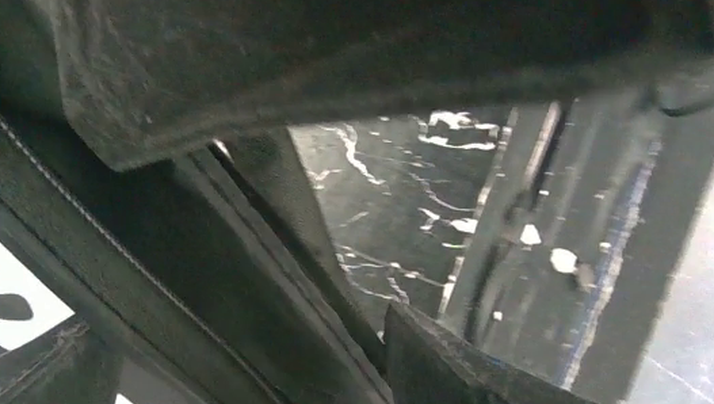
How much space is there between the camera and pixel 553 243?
35.0 cm

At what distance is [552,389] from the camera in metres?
0.094

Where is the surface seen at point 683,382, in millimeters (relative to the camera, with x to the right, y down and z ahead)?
(211, 120, 413)

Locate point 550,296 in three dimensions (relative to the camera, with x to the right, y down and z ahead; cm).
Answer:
(10.8, 5.4, 35.3)

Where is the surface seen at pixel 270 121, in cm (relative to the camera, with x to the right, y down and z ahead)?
(-1.1, -1.0, 7.1)

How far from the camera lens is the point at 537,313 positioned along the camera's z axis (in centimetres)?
35.0

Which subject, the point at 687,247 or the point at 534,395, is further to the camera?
the point at 687,247

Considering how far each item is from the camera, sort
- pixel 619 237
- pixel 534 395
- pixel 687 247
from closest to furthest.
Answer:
1. pixel 534 395
2. pixel 619 237
3. pixel 687 247

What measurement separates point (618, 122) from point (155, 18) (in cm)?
33.9

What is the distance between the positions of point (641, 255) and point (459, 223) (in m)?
0.134

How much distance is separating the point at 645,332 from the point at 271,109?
0.381 meters

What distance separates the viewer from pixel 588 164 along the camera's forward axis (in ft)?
1.167

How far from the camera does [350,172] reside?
0.282 metres

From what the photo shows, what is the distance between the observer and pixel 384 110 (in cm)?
6.2

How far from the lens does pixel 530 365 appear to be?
0.351 metres

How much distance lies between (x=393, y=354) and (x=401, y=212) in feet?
0.534

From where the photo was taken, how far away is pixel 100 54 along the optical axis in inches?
2.96

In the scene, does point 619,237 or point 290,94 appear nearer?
point 290,94

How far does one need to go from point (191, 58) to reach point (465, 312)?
0.279 m

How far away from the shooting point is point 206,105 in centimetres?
7.4

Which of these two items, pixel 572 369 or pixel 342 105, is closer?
pixel 342 105

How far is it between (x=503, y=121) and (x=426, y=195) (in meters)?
0.059

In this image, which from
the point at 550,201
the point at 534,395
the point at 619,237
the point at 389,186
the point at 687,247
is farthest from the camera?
the point at 687,247
